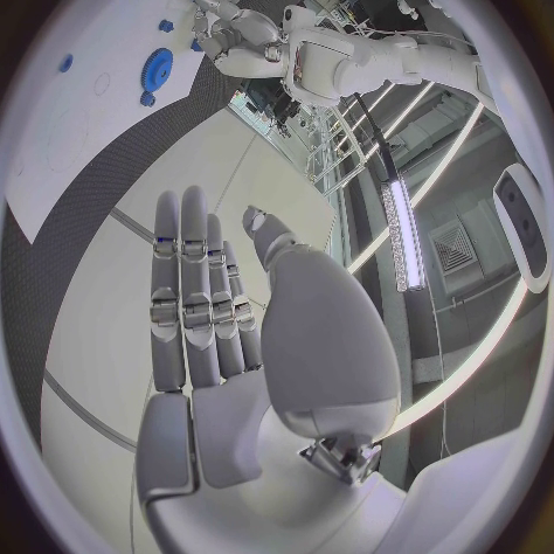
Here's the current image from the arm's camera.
[request] Estimate the distance between the camera and the surface at (x=212, y=198).
[reply] Close to 1205mm.
[request] Estimate the distance between the camera and the surface at (x=186, y=172).
[reply] Close to 1089mm.
[request] Estimate the distance between the camera and the surface at (x=217, y=119).
[reply] Close to 1101mm.
[request] Estimate the distance between the camera and the surface at (x=389, y=171).
[reply] Close to 529mm.
[request] Estimate the distance between the camera and the surface at (x=295, y=221).
[reply] Close to 1517mm.
[request] Estimate the distance between the camera and the surface at (x=214, y=139).
[reply] Close to 1127mm.
[request] what depth is the surface at (x=180, y=177) at
[reply] Close to 1077mm.
[request] Distance of the surface at (x=214, y=139) relative to the surface at (x=217, y=119)?
[reply] Roughly 175mm.
